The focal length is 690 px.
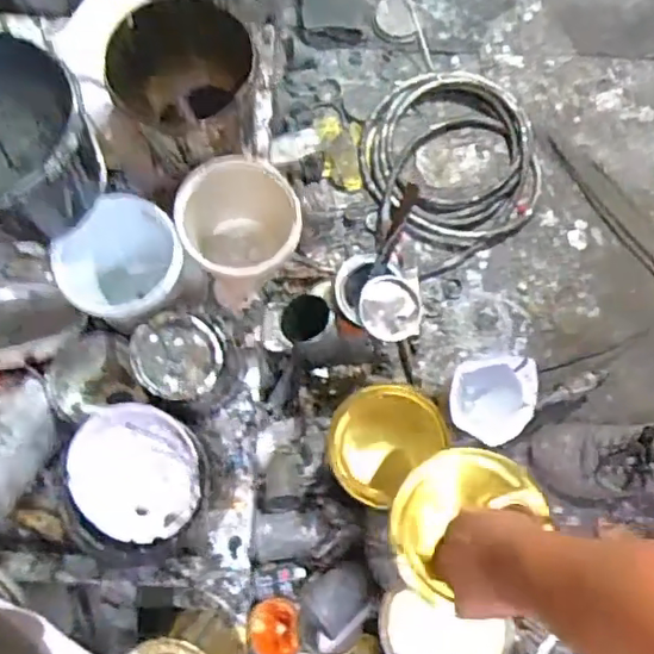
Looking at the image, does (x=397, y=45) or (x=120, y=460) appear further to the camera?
(x=397, y=45)

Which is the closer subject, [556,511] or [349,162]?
[556,511]

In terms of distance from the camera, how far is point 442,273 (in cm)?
119.9

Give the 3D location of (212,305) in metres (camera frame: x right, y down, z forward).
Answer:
(-0.097, -0.018, 0.591)

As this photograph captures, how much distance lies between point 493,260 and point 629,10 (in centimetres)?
58.9

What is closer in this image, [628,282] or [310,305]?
[310,305]

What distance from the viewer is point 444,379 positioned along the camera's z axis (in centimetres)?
116.0

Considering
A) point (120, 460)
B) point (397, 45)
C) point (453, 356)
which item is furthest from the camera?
point (397, 45)

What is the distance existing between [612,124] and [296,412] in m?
0.80

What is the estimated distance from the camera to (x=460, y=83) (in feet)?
4.15

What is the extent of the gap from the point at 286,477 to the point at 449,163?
62.5 centimetres

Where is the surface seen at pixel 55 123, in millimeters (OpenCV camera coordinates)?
(-183, -138, 474)

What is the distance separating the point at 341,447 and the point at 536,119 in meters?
0.75

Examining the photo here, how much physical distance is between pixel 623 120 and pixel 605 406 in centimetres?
53.7

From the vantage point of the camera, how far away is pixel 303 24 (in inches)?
52.08

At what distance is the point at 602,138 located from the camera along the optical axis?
1266 mm

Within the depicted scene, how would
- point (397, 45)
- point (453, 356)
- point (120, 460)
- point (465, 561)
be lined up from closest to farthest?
point (120, 460), point (465, 561), point (453, 356), point (397, 45)

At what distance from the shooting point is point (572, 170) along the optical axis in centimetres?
124.3

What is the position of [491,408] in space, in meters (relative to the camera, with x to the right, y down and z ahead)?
(0.231, 0.114, 0.960)

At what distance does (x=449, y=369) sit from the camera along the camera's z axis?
1.17 m

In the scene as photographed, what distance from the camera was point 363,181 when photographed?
4.046 feet

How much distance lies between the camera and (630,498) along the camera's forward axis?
42.95 inches

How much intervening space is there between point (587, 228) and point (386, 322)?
0.44 meters
